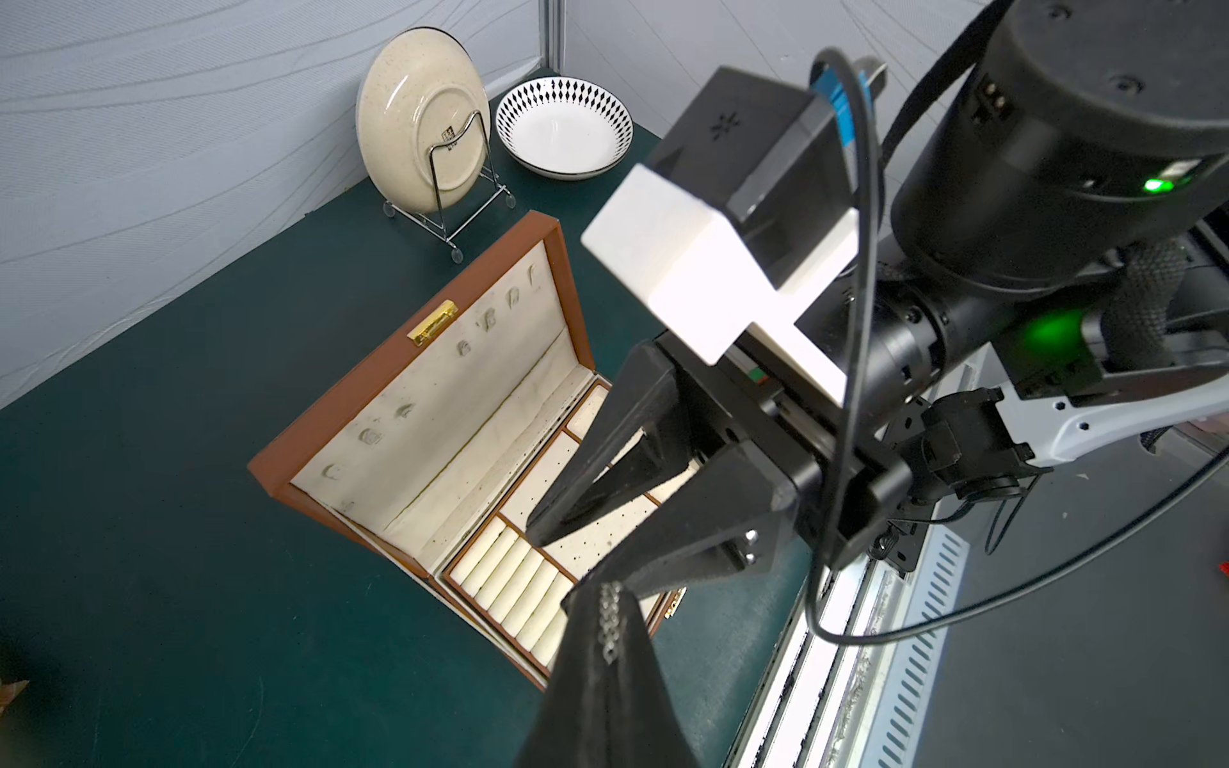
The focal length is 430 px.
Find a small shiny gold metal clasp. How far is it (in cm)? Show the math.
Position in the image: (429, 329)
Endpoints: (414, 342), (455, 304)
Apparent size = √((455 - 414)² + (342 - 304)²) = 56 px
Real size ≈ 3.2 cm
Distance from the camera = focal length × real size / apparent size = 430 × 3.2 / 56 = 24.6 cm
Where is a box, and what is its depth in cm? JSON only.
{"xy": [420, 459], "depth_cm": 31.4}
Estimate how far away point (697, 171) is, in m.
0.081
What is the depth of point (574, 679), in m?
0.068
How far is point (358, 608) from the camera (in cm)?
38.0
